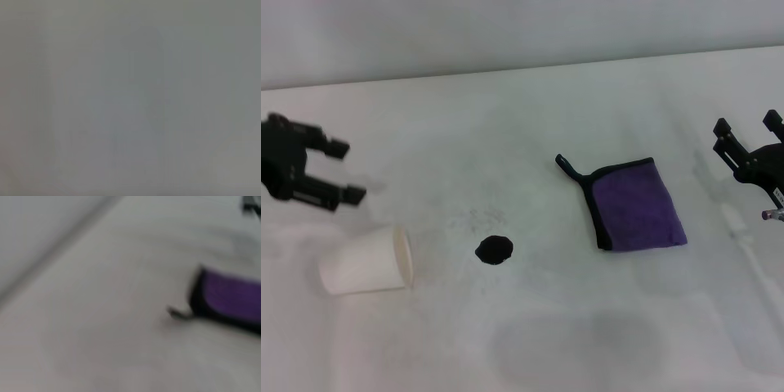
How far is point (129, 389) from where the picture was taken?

416 millimetres

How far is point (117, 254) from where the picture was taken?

595 millimetres

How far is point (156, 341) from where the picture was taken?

469 millimetres

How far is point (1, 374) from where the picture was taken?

419 millimetres

